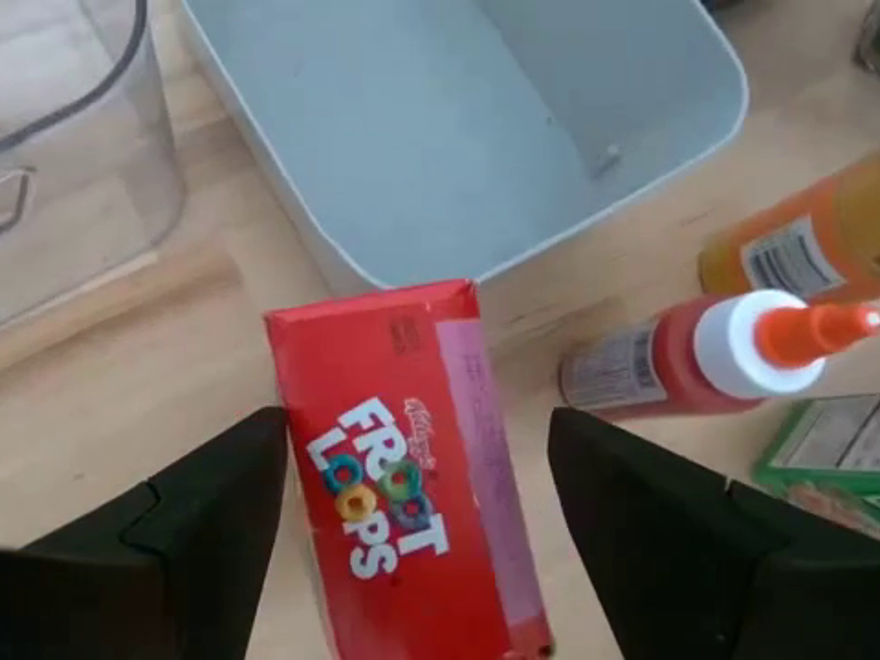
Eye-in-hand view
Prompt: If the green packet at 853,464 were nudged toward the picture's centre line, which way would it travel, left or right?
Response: left

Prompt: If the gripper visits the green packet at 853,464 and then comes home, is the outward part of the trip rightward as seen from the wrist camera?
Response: yes

